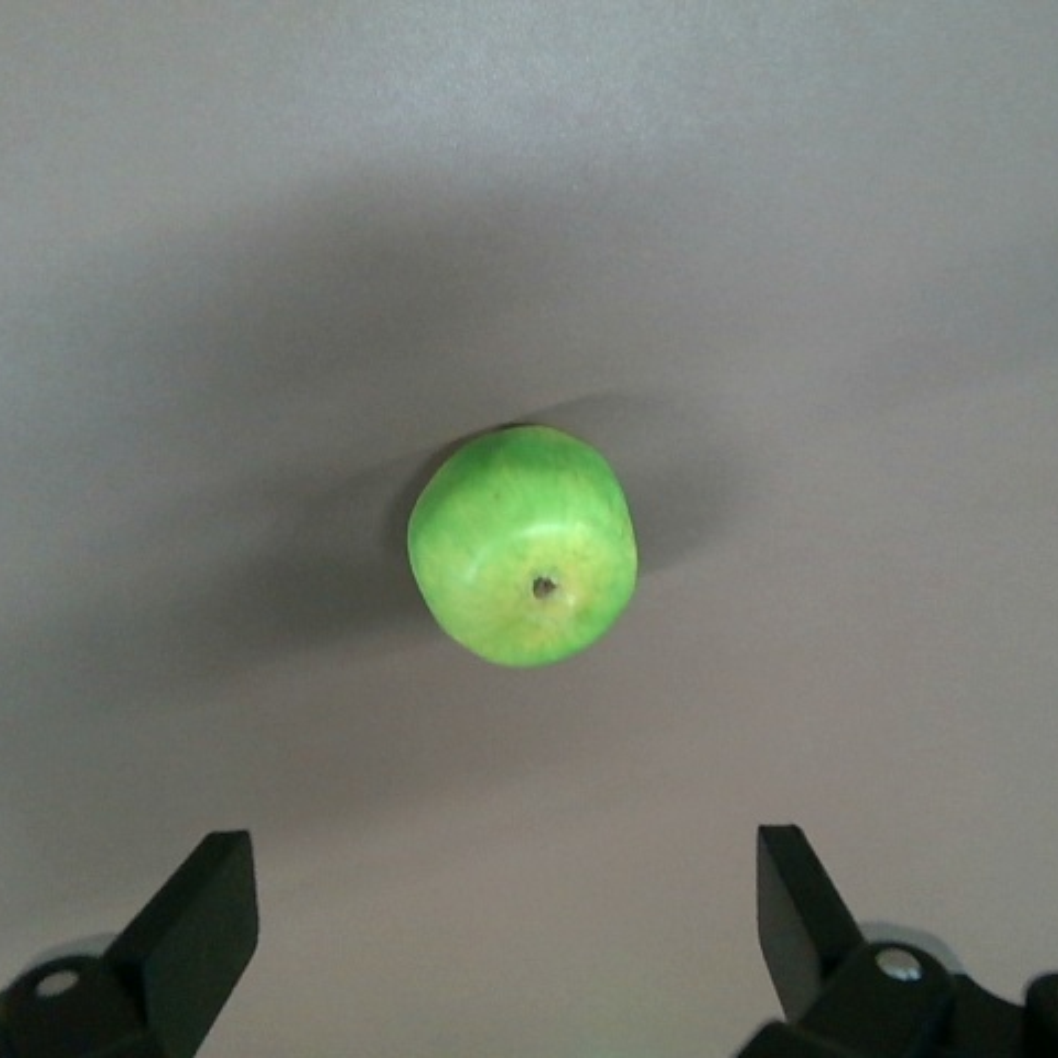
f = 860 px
The green apple measures 8 centimeters across.
From the viewpoint of this photo, the green apple is 27 centimeters away.
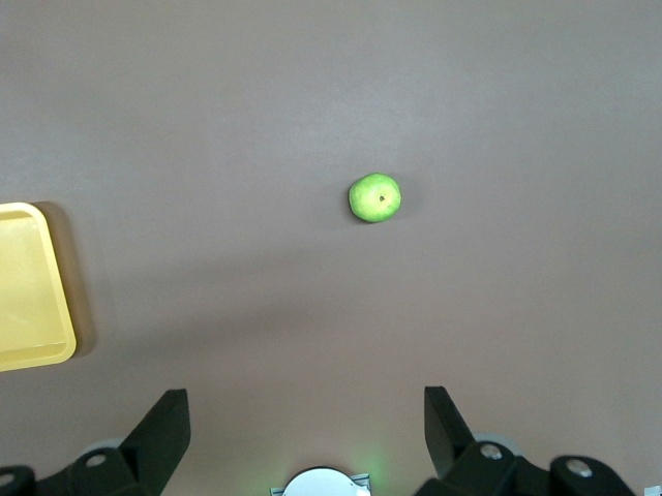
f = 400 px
The apple measures 8 centimeters across.
From the viewpoint of this photo, the apple is 60 centimeters away.
